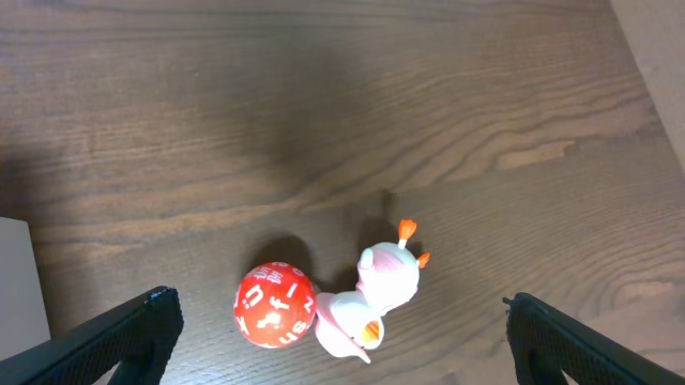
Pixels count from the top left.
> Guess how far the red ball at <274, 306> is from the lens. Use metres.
0.246 metres
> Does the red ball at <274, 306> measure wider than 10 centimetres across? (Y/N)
N
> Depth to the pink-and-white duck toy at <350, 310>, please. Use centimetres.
27.6 centimetres
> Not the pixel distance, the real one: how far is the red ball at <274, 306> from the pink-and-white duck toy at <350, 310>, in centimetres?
6.4 centimetres
